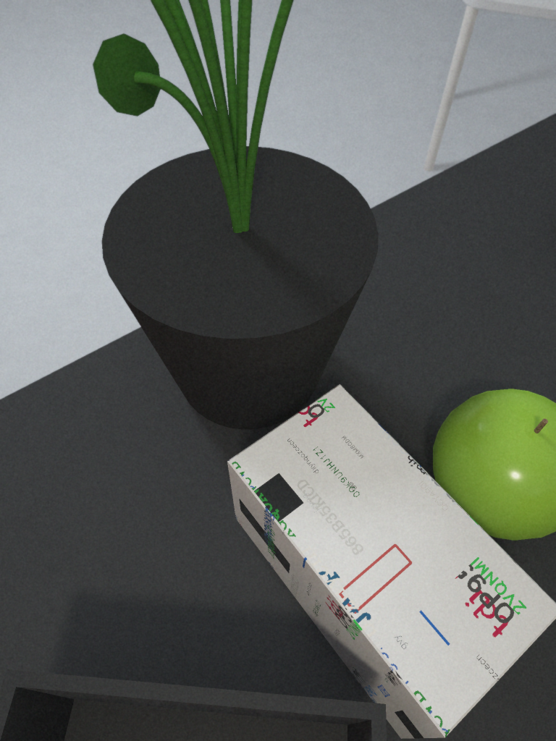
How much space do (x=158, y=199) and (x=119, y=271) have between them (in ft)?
0.169

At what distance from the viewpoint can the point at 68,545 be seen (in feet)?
1.005

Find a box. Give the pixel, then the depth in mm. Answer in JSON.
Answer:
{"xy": [386, 564], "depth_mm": 225}

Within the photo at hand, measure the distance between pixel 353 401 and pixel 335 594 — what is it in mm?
89

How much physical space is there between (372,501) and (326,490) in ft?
0.066

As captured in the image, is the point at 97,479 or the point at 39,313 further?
the point at 39,313

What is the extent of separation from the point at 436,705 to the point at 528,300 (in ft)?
0.984

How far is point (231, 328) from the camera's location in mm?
238

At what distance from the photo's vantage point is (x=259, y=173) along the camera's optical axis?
0.297 meters

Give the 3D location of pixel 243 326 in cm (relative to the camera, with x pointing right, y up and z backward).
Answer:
(-1.5, 1.9, -23.9)

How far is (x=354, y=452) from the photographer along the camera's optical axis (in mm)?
252

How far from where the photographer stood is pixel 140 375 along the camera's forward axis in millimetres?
368

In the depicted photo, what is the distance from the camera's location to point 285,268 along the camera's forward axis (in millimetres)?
258

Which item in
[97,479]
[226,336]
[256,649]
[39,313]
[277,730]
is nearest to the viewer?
[226,336]

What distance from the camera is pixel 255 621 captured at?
0.286m

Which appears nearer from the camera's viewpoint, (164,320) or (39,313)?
(164,320)

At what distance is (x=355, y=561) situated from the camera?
22.5cm

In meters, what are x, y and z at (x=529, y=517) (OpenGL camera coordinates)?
(0.119, -0.070, -0.264)
